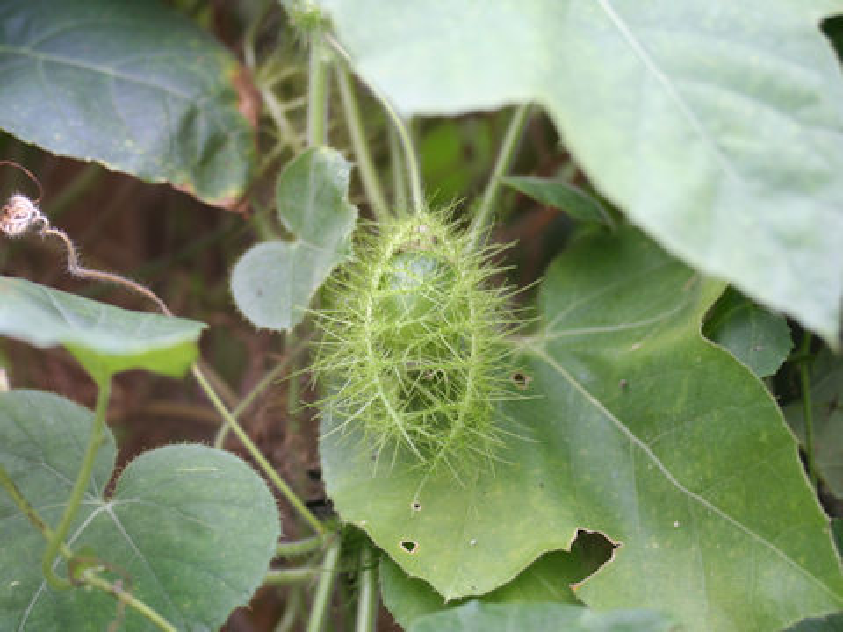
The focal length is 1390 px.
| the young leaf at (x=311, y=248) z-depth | 24.1 cm |
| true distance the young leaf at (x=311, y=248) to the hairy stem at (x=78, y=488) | 6.6 cm |
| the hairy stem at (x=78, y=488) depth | 19.3 cm |
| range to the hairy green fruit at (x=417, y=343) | 22.2 cm |
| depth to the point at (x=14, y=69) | 25.7 cm |
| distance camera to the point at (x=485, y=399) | 22.5 cm |
